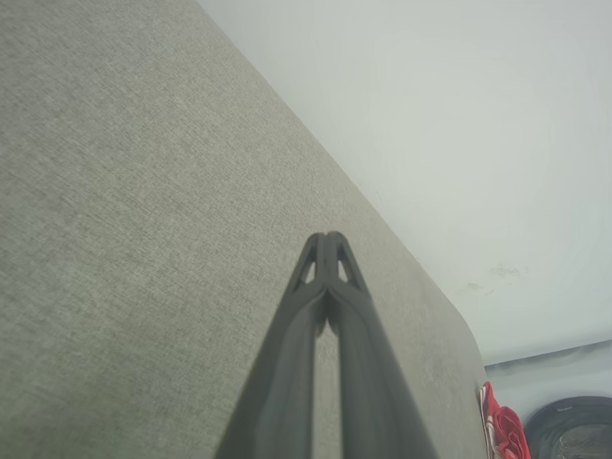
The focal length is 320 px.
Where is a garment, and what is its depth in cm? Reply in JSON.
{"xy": [502, 431], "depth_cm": 47.8}
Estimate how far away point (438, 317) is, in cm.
51.7
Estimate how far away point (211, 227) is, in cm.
21.6
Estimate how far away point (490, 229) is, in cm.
76.6
